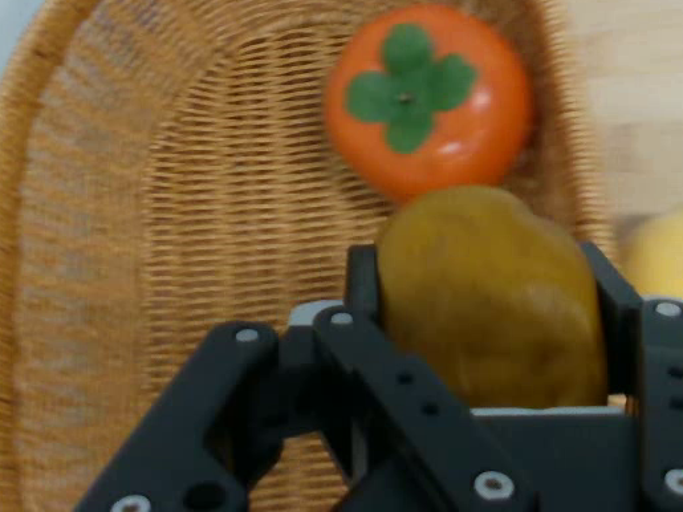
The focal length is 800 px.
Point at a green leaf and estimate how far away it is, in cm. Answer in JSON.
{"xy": [409, 47], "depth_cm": 32.5}
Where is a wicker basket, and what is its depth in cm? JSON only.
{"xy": [166, 192], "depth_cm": 41.3}
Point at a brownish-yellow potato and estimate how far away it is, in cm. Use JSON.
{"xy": [488, 285], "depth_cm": 15.8}
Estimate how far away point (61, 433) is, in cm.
35.7
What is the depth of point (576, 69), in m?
0.31
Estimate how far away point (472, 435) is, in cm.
10.2
